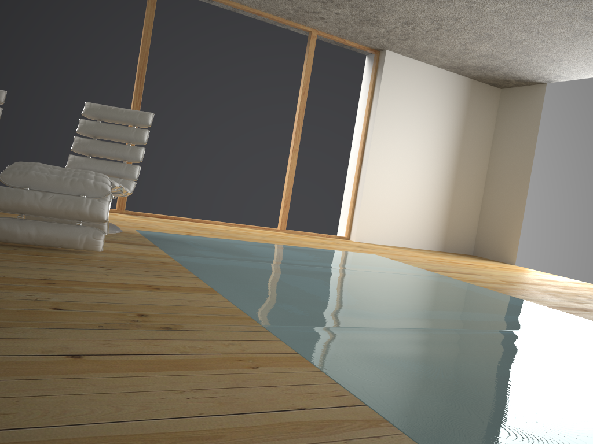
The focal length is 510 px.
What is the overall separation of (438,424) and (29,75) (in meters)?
4.86

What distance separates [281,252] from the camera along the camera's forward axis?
4.17 metres

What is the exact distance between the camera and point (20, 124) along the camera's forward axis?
4800 millimetres

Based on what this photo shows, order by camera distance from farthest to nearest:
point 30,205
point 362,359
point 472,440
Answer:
point 30,205
point 362,359
point 472,440

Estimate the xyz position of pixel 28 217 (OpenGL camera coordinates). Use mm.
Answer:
(-1799, -74, -3447)

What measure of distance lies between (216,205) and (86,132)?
75.4 inches

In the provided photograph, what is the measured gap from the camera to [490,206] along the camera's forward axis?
7339 mm

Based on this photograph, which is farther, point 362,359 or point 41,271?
point 41,271

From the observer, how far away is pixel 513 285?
451 cm

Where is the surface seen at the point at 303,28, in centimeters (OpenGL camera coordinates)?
(8, 209, -603)

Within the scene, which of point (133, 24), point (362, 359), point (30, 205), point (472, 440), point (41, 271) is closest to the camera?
point (472, 440)

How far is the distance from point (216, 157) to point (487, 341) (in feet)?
13.3

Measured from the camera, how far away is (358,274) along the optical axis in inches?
144

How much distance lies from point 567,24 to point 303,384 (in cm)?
474

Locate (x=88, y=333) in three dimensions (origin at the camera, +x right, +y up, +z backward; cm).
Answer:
(-62, -38, -152)

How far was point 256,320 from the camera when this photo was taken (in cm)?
197

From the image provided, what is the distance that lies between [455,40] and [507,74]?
138 centimetres

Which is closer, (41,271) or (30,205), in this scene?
(41,271)

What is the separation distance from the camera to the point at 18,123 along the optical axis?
15.7 feet

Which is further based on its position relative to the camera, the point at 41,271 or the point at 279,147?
the point at 279,147

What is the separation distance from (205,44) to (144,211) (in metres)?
1.90

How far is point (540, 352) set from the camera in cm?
218

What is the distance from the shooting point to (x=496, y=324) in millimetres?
2636
